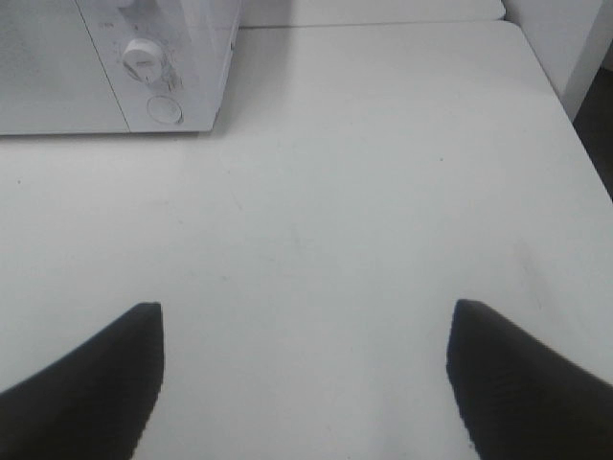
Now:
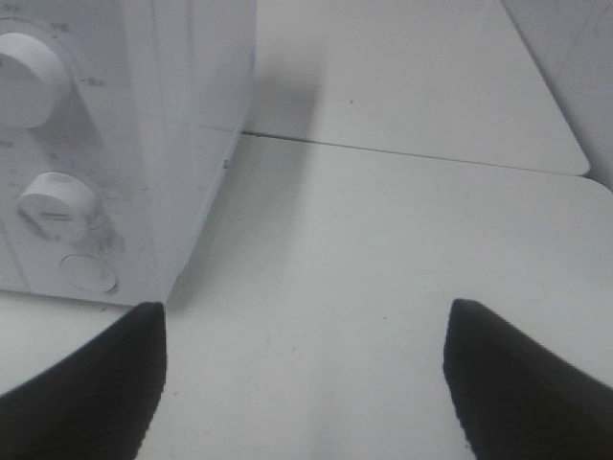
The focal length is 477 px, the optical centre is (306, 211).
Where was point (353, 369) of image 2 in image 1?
[332, 148]
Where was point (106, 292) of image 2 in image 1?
[176, 123]
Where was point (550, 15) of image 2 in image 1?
out of view
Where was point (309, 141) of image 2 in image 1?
[290, 26]
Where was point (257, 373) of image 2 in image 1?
[273, 157]
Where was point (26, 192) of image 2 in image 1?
[126, 50]
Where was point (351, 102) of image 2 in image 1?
out of view
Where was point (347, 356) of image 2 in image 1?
[327, 143]
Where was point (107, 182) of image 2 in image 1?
[168, 40]
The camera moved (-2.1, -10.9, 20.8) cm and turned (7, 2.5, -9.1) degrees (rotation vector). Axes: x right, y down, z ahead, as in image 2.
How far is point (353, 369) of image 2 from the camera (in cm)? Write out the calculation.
In image 1: (332, 148)
Lens distortion: small
With the camera's turn undone = (332, 148) rotated by (-7, -2.5, 9.1) degrees = (316, 210)
Disparity in y = 210 - 369 = -159 px
Pixels from centre = 210 - 211 = -1 px
Depth = (focal length * move down - pixels from centre * move ahead) / disparity = (477 * (-10.9) - (-1) * 20.8) / (-159) = (-5199.3 - (-20.8)) / (-159) = -5178.5 / (-159) = 32.6 cm
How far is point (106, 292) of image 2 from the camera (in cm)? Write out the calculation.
In image 1: (176, 123)
Lens distortion: small
With the camera's turn undone = (176, 123) rotated by (-7, -2.5, 9.1) degrees = (167, 160)
Disparity in y = 160 - 292 = -132 px
Pixels from centre = 160 - 211 = -51 px
Depth = (focal length * move down - pixels from centre * move ahead) / disparity = (477 * (-10.9) - (-51) * 20.8) / (-132) = (-5199.3 - (-1060.8)) / (-132) = -4138.5 / (-132) = 31.4 cm
